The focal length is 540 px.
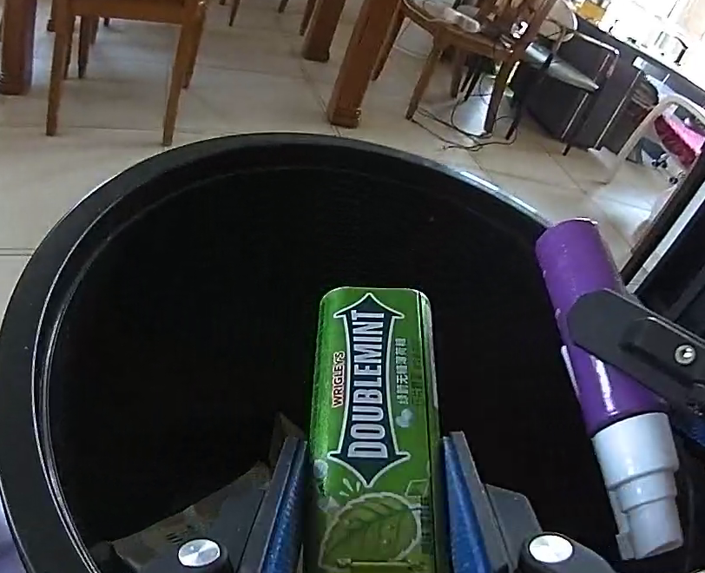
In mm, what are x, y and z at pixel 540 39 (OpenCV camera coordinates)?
(906, -1230, 2328)

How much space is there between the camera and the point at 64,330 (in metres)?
0.139

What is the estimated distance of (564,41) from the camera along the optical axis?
7.367 feet

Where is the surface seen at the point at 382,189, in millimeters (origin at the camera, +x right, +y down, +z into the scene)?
(15, -50, 273)

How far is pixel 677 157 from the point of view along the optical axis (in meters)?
2.152

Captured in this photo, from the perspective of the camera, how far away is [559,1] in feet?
6.970

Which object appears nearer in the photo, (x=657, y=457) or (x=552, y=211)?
(x=657, y=457)

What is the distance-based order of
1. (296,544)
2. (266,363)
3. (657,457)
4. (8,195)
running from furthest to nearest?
(8,195), (266,363), (657,457), (296,544)

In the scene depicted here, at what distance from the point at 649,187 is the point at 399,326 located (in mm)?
3378

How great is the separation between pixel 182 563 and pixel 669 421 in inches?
5.98

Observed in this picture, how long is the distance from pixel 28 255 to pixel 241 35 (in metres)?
1.920

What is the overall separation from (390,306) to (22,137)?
1669mm

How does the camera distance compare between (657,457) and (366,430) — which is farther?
(657,457)

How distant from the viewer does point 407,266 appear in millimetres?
292

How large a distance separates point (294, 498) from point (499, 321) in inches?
8.91

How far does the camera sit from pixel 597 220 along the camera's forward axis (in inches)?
88.07

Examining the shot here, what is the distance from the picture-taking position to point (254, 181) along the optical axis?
0.766 feet

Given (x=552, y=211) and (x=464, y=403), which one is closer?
(x=464, y=403)

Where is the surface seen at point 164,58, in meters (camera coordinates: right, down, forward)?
(-0.801, -0.975, 2.040)

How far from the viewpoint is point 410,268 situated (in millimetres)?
293

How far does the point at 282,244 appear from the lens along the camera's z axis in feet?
0.845

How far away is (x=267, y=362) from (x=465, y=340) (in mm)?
112

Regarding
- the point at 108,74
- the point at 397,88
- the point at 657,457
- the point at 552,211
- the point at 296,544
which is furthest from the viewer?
the point at 397,88
